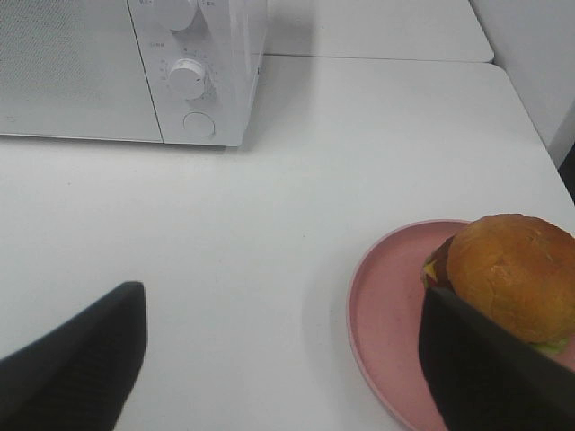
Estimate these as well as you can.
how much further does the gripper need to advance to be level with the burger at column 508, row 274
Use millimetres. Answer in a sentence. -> Depth-wise, along the approach, the burger at column 508, row 274 lies in front of the fingers by 158mm.
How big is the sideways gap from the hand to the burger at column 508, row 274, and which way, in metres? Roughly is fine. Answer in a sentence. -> To be in line with the burger at column 508, row 274, the fingertips should slide 0.15m right.
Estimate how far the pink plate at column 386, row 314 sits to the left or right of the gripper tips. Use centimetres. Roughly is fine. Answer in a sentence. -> For the fingers to line up with the pink plate at column 386, row 314, the hand should shift 9cm right.
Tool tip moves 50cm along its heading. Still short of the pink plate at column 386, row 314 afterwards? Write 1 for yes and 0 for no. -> 0
